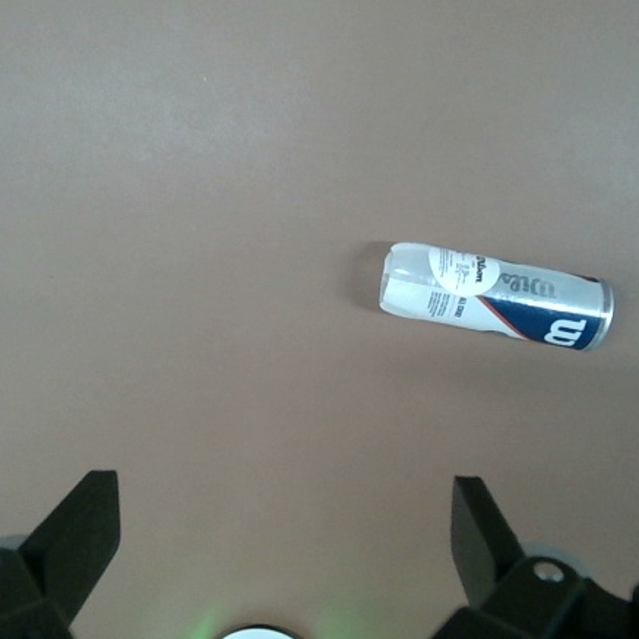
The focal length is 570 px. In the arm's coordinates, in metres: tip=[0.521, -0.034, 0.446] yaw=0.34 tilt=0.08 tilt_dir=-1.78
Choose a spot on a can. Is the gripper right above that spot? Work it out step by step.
Can: pixel (432, 284)
Going straight down, the gripper lands at: (329, 287)
Error right in the picture ≈ 0.099 m
Error up in the picture ≈ 0.012 m
Picture right, in the arm's axes = (cos(yaw), sin(yaw)) = (cos(0.34), sin(0.34)) = (0.943, 0.333)
Picture up, in the arm's axes = (-sin(yaw), cos(yaw)) = (-0.333, 0.943)
Move = error right × picture right + error up × picture up = 0.099 × (0.943, 0.333) + 0.012 × (-0.333, 0.943) = (0.089, 0.044) m
Goal = tip + move = (0.521, -0.034) + (0.089, 0.044) = (0.610, 0.010) m
Distance to move = √(0.089² + 0.044²) = 0.099 m
Lined up (within 0.02 m)? 0.099 ≥ 0.02, so no
